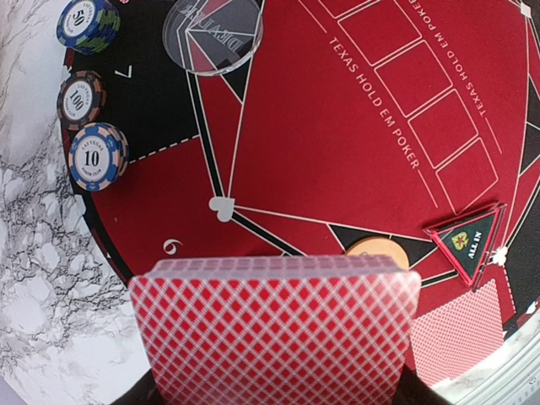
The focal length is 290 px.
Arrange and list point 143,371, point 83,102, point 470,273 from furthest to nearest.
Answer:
point 143,371
point 470,273
point 83,102

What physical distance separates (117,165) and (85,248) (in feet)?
0.26

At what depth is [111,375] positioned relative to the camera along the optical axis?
8.04 inches

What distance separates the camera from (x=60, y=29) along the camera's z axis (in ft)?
0.40

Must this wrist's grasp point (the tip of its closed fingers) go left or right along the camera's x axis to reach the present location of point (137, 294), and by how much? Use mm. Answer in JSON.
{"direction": "left", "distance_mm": 31}

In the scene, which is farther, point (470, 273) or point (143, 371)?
point (143, 371)

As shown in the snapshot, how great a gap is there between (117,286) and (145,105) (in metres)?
0.13

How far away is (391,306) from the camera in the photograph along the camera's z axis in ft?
0.18

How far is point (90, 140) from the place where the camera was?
145 millimetres

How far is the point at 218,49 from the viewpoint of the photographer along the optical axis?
14.4cm

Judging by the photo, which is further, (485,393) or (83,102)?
(485,393)

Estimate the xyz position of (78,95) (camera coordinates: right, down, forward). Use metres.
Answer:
(-0.129, -0.073, 0.145)

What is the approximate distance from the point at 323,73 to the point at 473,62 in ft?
0.36

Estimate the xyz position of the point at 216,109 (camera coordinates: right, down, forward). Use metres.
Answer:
(-0.034, -0.058, 0.157)

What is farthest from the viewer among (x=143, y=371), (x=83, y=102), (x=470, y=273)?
(x=143, y=371)

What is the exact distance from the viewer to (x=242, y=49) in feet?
0.47

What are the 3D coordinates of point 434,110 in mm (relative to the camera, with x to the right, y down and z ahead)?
(101, -62, 153)

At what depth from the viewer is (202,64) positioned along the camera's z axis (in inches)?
5.72

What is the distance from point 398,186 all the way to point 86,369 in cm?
31.4

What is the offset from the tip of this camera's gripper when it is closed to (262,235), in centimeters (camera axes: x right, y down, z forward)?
(-0.8, -3.7, 7.8)

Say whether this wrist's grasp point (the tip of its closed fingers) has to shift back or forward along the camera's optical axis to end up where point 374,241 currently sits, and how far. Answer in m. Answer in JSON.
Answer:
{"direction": "forward", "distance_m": 0.074}

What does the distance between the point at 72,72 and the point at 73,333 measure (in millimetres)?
218

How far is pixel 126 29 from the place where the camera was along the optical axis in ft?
0.48

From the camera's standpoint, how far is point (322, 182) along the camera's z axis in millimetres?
164

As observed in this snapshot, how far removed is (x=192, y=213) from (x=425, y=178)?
0.15 metres

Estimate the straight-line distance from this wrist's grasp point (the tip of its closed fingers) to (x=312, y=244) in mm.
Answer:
87

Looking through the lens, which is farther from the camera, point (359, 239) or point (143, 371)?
point (143, 371)
